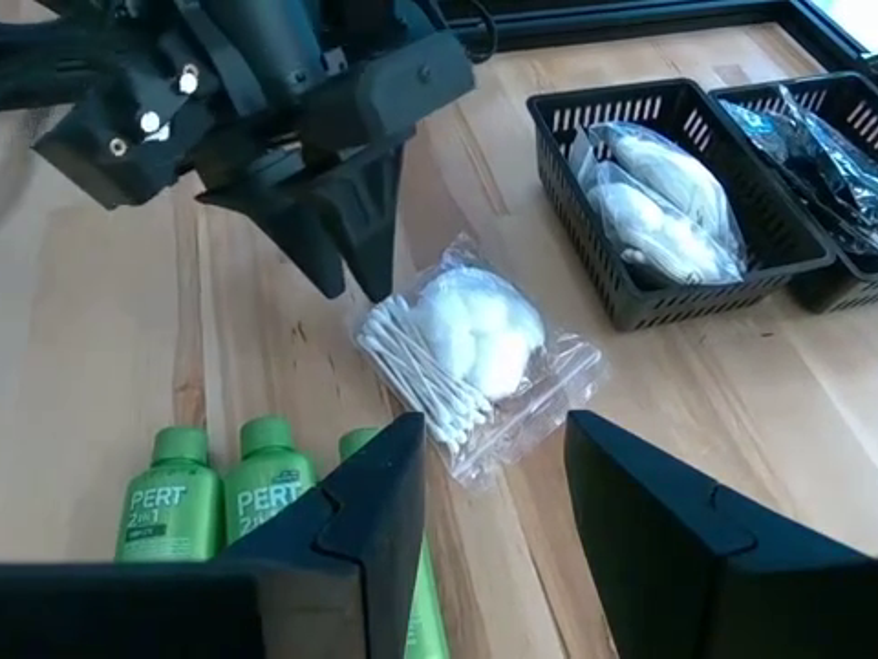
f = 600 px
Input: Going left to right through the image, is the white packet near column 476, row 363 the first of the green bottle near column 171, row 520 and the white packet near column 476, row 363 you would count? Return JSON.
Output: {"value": "no"}
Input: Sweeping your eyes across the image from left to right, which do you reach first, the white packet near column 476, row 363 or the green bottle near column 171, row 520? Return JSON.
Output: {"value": "the green bottle"}
